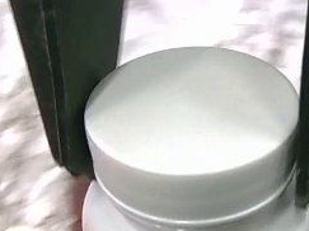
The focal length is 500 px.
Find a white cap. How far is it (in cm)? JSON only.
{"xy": [192, 132], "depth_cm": 8.3}
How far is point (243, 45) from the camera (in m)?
0.49
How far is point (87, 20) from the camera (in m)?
0.09
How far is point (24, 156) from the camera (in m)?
0.40
